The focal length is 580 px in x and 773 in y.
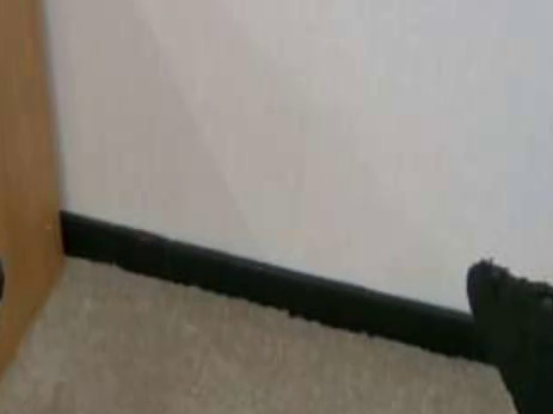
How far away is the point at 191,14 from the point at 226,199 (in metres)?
0.17

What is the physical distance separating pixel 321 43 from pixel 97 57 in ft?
0.83

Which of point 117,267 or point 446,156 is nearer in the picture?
point 446,156

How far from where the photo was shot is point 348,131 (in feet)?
2.07

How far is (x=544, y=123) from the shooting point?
0.59m

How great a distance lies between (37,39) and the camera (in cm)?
63.6

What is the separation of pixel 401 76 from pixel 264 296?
10.56 inches

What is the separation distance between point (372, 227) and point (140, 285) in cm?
30.0

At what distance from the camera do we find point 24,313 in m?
0.66

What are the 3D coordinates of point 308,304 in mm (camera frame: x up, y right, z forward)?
(-93, 38, 733)

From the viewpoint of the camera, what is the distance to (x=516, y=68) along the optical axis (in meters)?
0.57

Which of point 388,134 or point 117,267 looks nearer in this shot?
point 388,134

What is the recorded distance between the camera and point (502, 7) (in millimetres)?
552

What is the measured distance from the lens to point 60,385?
24.62 inches

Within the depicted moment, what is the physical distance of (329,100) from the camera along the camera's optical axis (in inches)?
24.45

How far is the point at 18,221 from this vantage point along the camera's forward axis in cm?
62.8

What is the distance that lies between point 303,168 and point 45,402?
1.148ft

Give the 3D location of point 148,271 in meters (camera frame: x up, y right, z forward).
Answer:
(-0.065, -0.173, 0.761)

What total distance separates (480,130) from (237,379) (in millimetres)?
322

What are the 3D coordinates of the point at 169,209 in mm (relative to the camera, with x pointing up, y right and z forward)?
(-3, -137, 725)
